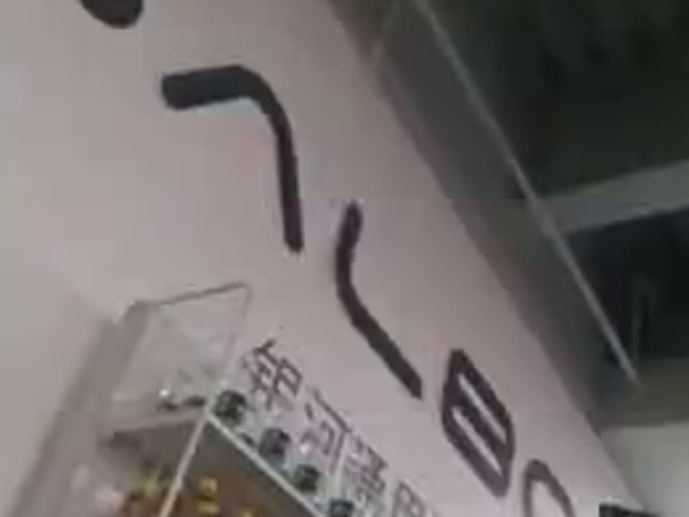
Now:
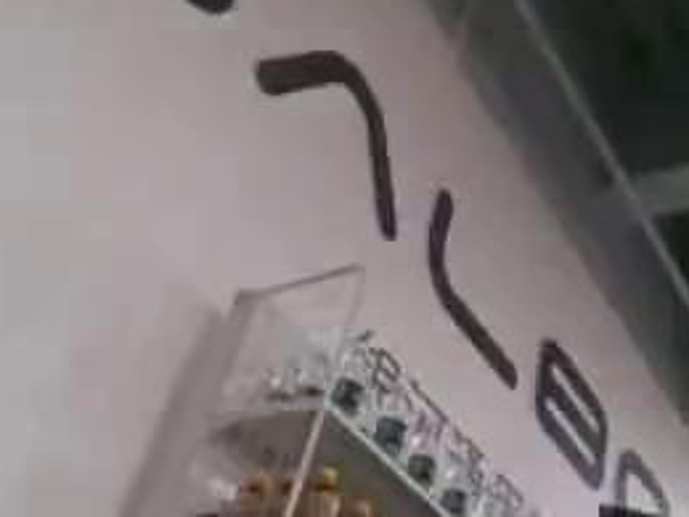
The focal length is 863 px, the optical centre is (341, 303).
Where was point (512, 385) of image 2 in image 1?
[418, 395]
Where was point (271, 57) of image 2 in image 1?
[178, 72]
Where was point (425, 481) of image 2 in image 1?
[308, 490]
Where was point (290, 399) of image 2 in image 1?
[176, 409]
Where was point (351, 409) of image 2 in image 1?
[233, 420]
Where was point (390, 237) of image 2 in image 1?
[296, 250]
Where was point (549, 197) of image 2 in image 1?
[463, 213]
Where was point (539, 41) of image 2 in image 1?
[455, 60]
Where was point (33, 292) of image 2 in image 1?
out of view
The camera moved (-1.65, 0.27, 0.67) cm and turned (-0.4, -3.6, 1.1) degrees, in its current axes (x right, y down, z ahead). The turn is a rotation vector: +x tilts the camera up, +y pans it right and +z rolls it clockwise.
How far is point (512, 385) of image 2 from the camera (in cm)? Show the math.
In image 1: (418, 395)
Lens distortion: small
With the camera's turn undone = (418, 395) rotated by (0.4, 3.6, -1.1) degrees = (475, 388)
Shift in x = 475 - 512 = -37 px
Pixels from centre = 475 - 341 = 134 px
Depth = (focal length * move right - pixels from centre * move ahead) / shift = (863 * (-1.65) - 134 * 0.67) / (-37) = (-1423.95 - 89.78) / (-37) = -1513.73 / (-37) = 40.9 cm
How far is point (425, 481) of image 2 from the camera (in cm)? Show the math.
In image 1: (308, 490)
Lens distortion: small
With the camera's turn undone = (308, 490) rotated by (0.4, 3.6, -1.1) degrees = (366, 484)
Shift in x = 366 - 425 = -59 px
Pixels from centre = 366 - 341 = 25 px
Depth = (focal length * move right - pixels from centre * move ahead) / shift = (863 * (-1.65) - 25 * 0.67) / (-59) = (-1423.95 - 16.75) / (-59) = -1440.7 / (-59) = 24.4 cm
